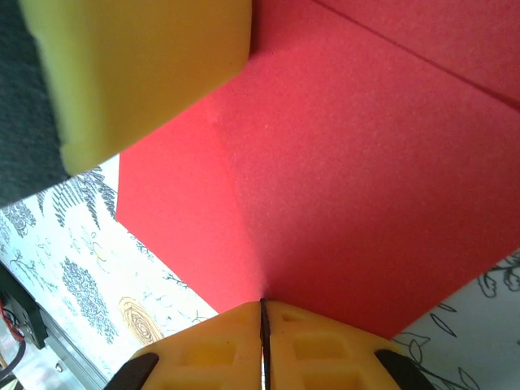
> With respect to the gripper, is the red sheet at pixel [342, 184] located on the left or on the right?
right
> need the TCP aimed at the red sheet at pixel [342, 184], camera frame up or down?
up
